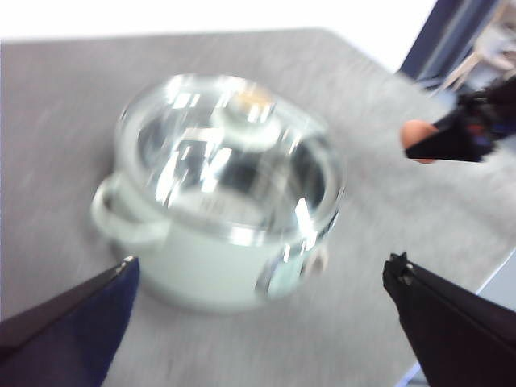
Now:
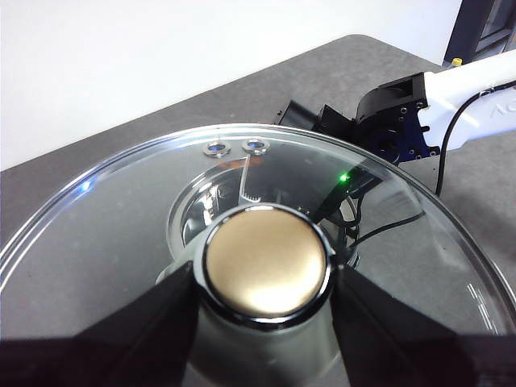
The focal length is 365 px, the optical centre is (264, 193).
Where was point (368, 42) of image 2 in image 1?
[336, 39]
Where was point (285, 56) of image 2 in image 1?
[258, 24]
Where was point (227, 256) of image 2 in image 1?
moved
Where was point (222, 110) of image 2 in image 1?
[182, 56]
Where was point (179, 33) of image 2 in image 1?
out of view
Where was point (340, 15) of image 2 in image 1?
[318, 2]
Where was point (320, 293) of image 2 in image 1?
moved
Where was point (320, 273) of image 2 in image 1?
moved
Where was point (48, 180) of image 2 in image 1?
out of view
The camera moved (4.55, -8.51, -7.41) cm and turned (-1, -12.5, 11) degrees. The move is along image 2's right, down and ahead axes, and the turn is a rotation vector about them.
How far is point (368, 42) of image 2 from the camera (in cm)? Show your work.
Same point in image 1: (336, 39)
Lens distortion: small
With the camera's turn undone = (336, 39) rotated by (1, 12.5, -11) degrees = (390, 2)
Shift in y = 2 - 42 = -40 px
Pixels from centre = 2 - 193 = -191 px
Depth = (focal length × move down - pixels from centre × move ahead) / shift = (365 × (-8.51) - (-191) × (-7.41)) / (-40) = (-3106.15 - 1415.31) / (-40) = -4521.46 / (-40) = 113.0 cm
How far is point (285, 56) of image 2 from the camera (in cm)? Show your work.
Same point in image 1: (258, 24)
Lens distortion: small
With the camera's turn undone = (258, 24) rotated by (1, 12.5, -11) degrees = (305, 11)
Shift in y = 11 - 56 = -45 px
Pixels from centre = 11 - 193 = -182 px
Depth = (focal length × move down - pixels from centre × move ahead) / shift = (365 × (-8.51) - (-182) × (-7.41)) / (-45) = (-3106.15 - 1348.62) / (-45) = -4454.77 / (-45) = 99.0 cm
